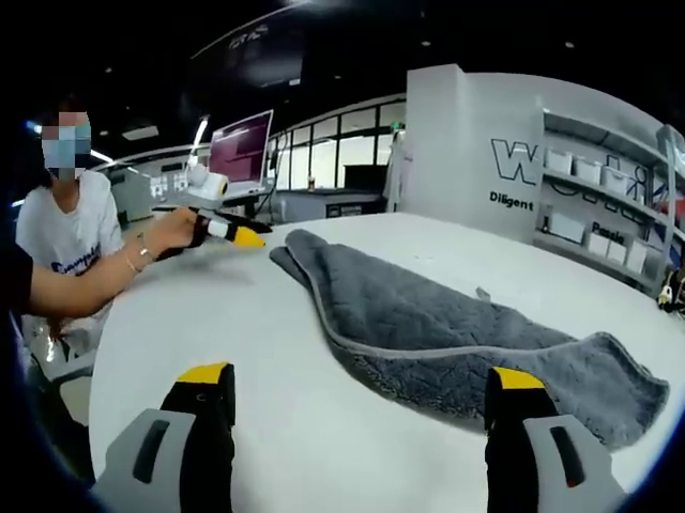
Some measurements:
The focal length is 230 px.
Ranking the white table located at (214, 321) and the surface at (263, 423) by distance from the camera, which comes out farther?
The white table located at (214, 321)
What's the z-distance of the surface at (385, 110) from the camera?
320.4 centimeters
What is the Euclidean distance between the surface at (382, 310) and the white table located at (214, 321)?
20.4 centimeters
